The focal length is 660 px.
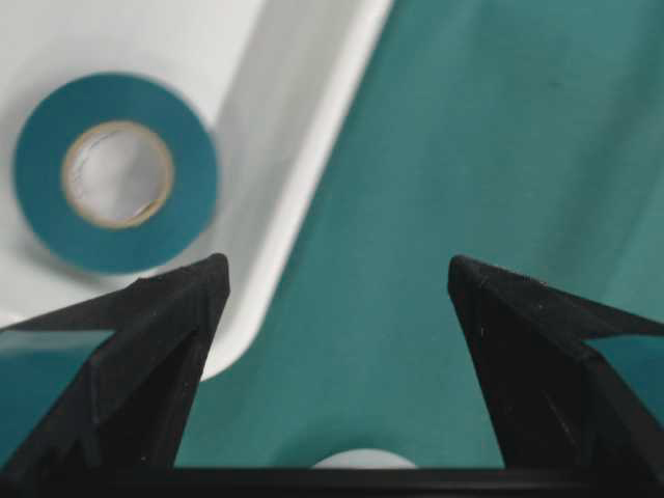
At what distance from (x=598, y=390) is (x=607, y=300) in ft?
0.749

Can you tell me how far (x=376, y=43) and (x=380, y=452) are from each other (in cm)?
17.1

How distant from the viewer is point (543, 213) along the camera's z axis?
287 mm

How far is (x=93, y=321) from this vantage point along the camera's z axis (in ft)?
0.370

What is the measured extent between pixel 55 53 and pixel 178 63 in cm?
4.5

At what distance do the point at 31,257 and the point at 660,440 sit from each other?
0.227 metres

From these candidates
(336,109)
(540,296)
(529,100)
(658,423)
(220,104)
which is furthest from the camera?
(529,100)

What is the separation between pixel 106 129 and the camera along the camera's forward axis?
234mm

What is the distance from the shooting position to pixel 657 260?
0.972ft

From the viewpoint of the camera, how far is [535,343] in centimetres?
10.5

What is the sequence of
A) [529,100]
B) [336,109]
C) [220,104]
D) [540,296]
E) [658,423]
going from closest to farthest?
[658,423] → [540,296] → [336,109] → [220,104] → [529,100]

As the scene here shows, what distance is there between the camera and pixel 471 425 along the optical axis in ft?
0.952

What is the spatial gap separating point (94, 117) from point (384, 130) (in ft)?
0.372

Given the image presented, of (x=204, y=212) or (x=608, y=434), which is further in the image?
(x=204, y=212)

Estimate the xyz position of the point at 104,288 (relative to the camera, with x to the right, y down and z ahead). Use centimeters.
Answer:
(-8.3, 1.7, 25.3)

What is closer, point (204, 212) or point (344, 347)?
point (204, 212)

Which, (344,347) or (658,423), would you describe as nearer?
(658,423)

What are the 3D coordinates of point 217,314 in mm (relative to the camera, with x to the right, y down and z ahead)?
(-25, 17, 159)

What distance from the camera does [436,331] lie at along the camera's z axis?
0.932 ft

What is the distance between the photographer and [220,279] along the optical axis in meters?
0.159

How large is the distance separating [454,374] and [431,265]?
0.049m

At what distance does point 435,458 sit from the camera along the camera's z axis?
289 millimetres

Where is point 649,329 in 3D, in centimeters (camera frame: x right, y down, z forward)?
(5.0, 1.3, 10.0)
